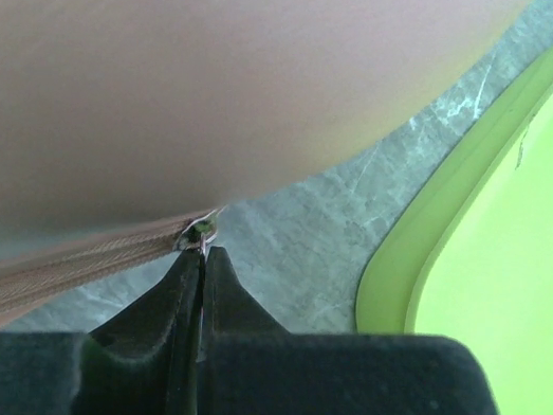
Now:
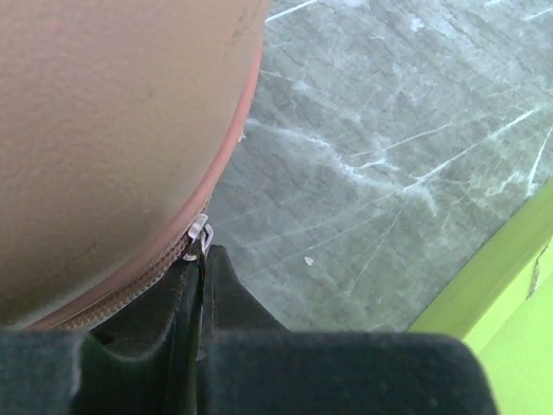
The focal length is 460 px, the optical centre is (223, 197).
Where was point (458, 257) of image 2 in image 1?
[429, 164]
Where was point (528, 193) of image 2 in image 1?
[474, 116]
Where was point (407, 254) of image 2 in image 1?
[394, 160]
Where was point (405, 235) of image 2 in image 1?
[393, 144]
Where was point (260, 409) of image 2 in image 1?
on the gripper
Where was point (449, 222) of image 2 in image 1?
[423, 136]
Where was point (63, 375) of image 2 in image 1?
on the gripper
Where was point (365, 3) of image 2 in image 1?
out of view
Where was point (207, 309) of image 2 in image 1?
on the gripper
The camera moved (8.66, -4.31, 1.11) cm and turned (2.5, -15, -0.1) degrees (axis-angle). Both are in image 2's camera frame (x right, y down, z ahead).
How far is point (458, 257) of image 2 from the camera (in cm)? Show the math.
Match in image 1: (429, 164)
Lens distortion: small
With the camera's turn undone = (429, 164) rotated by (-2.5, 15, 0.1) degrees = (596, 181)
Disparity in x = 596 - 458 = 138 px
Pixels from centre = 596 - 223 = 373 px
Depth = (focal length * move right - pixels from centre * move ahead) / disparity = (460 * 8.66 - 373 * 1.11) / 138 = (3983.6 - 414.03) / 138 = 3569.57 / 138 = 25.9 cm
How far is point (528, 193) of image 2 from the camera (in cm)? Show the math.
Match in image 1: (474, 116)
Lens distortion: small
With the camera's turn undone = (474, 116) rotated by (-2.5, 15, 0.1) degrees = (659, 122)
Disparity in x = 659 - 528 = 131 px
Pixels from centre = 659 - 223 = 436 px
Depth = (focal length * move right - pixels from centre * move ahead) / disparity = (460 * 8.66 - 436 * 1.11) / 131 = (3983.6 - 483.96) / 131 = 3499.64 / 131 = 26.7 cm
